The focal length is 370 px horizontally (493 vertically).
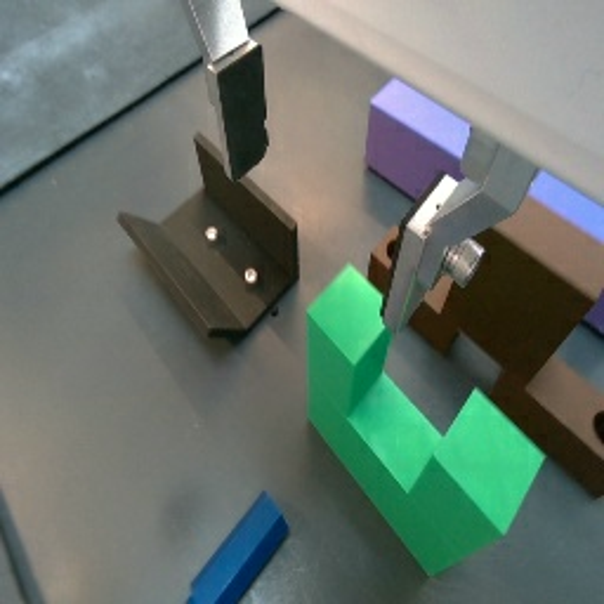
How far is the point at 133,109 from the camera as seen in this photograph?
0.416 m

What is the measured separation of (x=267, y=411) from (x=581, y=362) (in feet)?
0.743

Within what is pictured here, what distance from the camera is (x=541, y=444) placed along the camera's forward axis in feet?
0.771

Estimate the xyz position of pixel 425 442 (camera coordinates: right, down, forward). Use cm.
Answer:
(6.7, 5.4, 18.8)

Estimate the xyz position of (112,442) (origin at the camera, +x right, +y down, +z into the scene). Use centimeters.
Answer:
(-12.5, 7.2, 25.0)

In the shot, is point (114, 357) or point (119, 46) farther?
point (119, 46)

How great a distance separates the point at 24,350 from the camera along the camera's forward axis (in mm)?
284

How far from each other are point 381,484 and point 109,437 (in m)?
0.182

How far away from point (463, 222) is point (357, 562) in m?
0.176

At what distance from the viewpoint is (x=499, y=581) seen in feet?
0.678

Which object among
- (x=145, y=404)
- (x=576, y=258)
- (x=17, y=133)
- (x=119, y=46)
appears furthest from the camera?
(x=119, y=46)

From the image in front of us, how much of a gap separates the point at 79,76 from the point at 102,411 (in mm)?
288

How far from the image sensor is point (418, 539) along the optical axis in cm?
19.3

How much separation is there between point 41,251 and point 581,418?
421 millimetres

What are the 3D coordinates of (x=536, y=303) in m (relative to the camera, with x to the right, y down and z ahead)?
(0.126, 0.001, 0.190)

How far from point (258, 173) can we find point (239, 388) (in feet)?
0.562

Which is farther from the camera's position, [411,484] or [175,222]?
[175,222]

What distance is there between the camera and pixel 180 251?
31.2cm

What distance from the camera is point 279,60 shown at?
449mm

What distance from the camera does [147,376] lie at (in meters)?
0.270

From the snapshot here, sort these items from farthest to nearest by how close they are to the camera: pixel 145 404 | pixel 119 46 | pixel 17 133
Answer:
1. pixel 119 46
2. pixel 17 133
3. pixel 145 404

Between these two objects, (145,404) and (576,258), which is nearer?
(576,258)

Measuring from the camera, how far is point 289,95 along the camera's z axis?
416 millimetres
